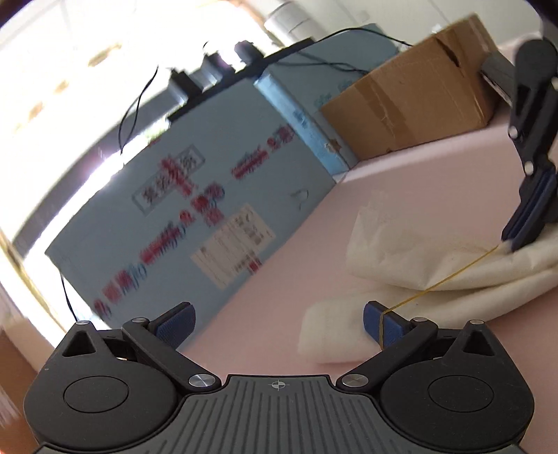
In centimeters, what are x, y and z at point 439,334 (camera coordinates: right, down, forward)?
(6.5, 3.7, 8.6)

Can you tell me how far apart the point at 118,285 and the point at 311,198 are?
365 mm

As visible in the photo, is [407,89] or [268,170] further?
[268,170]

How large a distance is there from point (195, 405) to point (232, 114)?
46.0 cm

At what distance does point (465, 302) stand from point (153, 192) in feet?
1.325

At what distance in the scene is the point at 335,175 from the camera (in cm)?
57.4

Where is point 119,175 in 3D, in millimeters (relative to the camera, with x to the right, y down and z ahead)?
(-248, -102, 338)

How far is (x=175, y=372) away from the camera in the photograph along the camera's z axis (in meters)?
0.063

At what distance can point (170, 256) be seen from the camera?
371mm

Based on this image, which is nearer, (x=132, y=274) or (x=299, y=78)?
(x=132, y=274)

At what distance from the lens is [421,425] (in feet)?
0.125

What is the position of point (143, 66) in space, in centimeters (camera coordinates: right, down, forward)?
(-172.2, -221.7, 240.0)

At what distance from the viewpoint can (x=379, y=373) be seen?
6.3 centimetres

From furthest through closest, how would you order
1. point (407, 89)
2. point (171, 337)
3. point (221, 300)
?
point (221, 300) > point (407, 89) > point (171, 337)

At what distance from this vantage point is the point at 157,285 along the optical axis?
1.176 feet

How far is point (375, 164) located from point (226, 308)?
0.363m

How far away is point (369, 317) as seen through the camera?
0.135 m

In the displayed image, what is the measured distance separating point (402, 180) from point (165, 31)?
11.076ft

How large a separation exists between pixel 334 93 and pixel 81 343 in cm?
60.4

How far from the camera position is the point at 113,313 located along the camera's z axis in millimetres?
323

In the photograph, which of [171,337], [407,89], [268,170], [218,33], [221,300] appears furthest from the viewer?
[218,33]

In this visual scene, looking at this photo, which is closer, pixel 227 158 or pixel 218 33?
pixel 227 158

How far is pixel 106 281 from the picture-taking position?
32.3 cm
